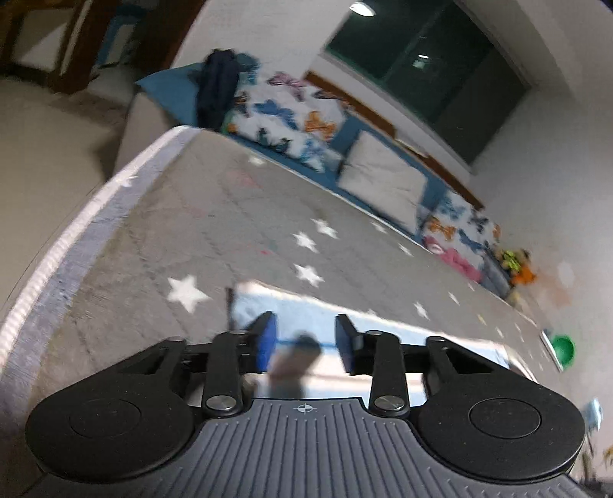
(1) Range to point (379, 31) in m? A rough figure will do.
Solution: 1.8
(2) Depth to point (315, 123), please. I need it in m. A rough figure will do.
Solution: 1.4
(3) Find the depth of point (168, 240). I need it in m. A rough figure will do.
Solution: 0.2
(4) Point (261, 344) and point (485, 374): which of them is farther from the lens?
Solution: point (261, 344)
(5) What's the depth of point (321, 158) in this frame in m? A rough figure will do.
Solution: 1.5
